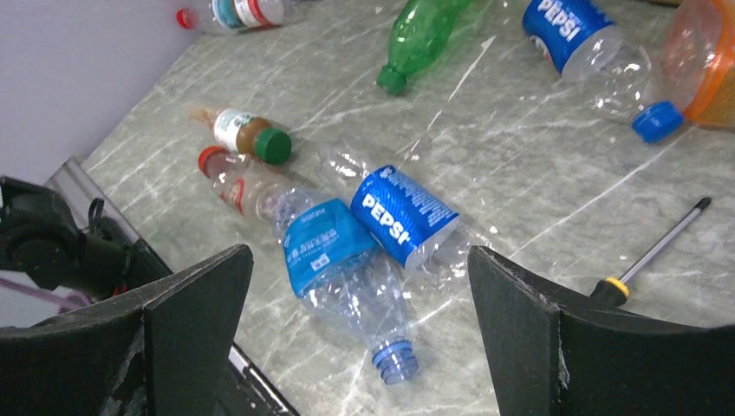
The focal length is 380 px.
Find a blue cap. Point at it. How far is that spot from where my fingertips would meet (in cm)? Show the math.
Where the fingertips would meet: pixel (359, 253), depth: about 14.9 cm
Blue cap: pixel (660, 120), depth: about 28.6 cm
Forward = object depth - fingertip depth = 28.6 - 14.9 = 13.7 cm
Right of the fingertips: about 22.5 cm
Down from the fingertips: about -8.4 cm
Distance = sqrt(forward^2 + right^2 + down^2) = sqrt(13.7^2 + 22.5^2 + (-8.4)^2) = 27.6 cm
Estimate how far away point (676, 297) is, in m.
0.261
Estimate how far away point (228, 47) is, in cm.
60.9
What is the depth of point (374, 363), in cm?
28.3
